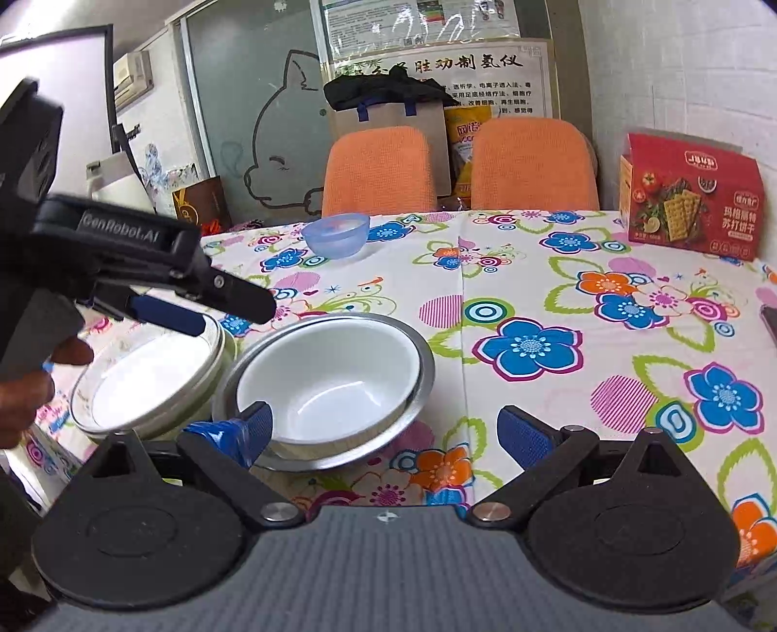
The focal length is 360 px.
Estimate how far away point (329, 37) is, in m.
1.185
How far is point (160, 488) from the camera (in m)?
0.053
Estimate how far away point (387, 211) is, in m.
1.023
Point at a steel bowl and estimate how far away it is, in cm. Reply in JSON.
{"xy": [225, 400], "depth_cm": 18.9}
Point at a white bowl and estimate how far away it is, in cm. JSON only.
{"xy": [330, 380], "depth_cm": 25.0}
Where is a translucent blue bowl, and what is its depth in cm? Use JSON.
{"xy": [341, 236], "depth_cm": 46.2}
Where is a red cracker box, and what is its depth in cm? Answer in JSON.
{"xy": [662, 187], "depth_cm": 36.0}
